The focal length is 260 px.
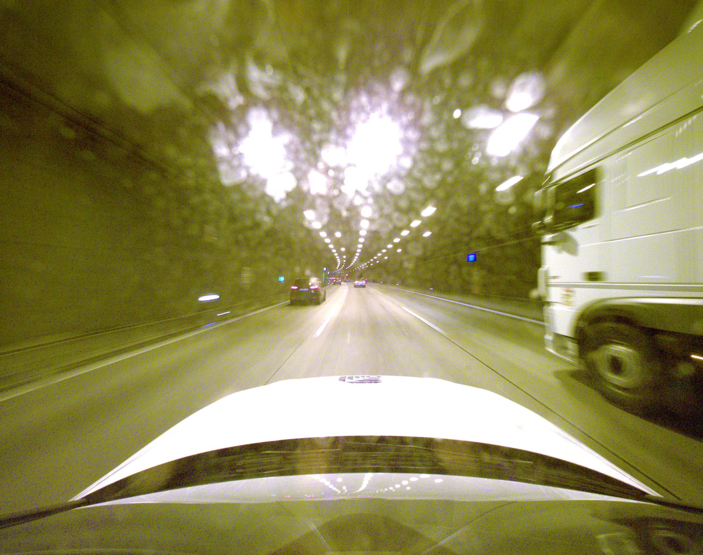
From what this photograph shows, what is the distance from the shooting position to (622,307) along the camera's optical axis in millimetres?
2960

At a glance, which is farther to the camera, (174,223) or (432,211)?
(432,211)

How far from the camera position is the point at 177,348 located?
19.8 feet

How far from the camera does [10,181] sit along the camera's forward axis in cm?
477

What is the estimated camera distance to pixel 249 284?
1541 centimetres

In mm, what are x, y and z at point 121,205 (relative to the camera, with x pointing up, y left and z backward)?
(1865, 6323, -7077)

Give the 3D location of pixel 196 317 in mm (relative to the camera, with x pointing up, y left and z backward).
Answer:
(-1544, 6008, -9860)

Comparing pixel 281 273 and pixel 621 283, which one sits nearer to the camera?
pixel 621 283

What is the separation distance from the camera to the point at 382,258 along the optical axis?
47.5 m

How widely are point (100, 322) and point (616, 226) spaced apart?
1008 cm

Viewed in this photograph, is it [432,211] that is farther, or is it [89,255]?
[432,211]

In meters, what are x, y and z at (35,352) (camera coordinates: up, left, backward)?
(-1.49, 6.31, -5.17)

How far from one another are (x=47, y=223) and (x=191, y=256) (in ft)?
15.5

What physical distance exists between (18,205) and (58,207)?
0.65 metres

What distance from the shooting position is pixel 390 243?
87.0 feet

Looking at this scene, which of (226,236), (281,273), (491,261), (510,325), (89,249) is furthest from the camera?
(281,273)

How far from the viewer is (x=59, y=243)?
5.58 metres

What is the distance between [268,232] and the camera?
17929mm

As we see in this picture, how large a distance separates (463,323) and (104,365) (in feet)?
29.3

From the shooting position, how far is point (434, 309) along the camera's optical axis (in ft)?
40.5

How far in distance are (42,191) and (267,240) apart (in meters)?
13.3

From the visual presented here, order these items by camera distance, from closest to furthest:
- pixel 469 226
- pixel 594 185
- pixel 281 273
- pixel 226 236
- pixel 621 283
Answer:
1. pixel 621 283
2. pixel 594 185
3. pixel 226 236
4. pixel 469 226
5. pixel 281 273

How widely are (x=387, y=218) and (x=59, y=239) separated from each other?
13281 millimetres
